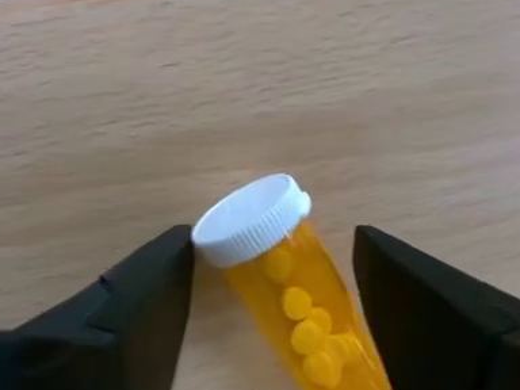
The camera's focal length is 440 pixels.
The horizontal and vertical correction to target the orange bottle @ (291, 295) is 1mm to the right and 2mm down.
